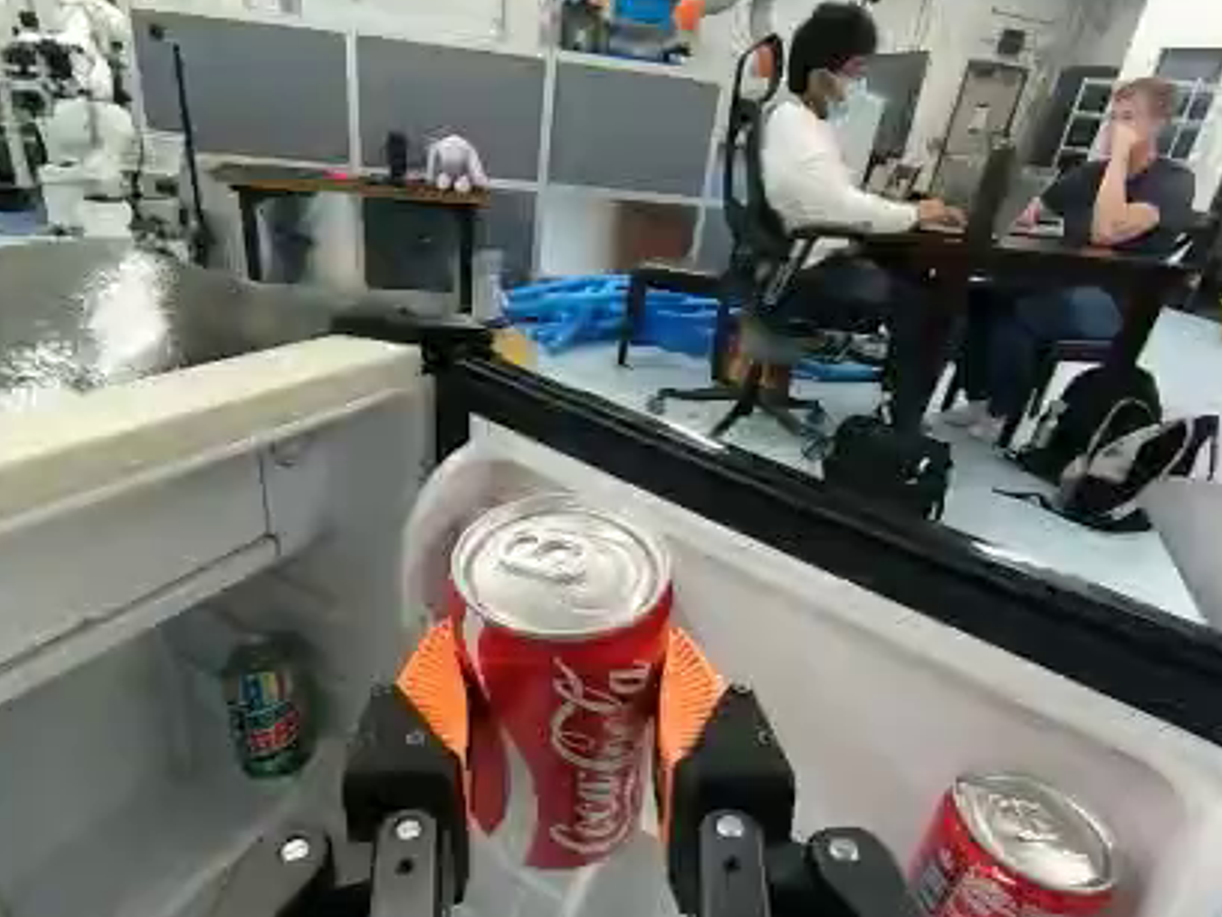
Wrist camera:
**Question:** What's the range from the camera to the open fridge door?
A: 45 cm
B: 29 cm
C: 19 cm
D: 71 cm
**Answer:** B

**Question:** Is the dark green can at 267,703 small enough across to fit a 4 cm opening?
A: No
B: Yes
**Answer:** A

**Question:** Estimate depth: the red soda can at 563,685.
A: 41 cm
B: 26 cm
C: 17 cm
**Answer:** C

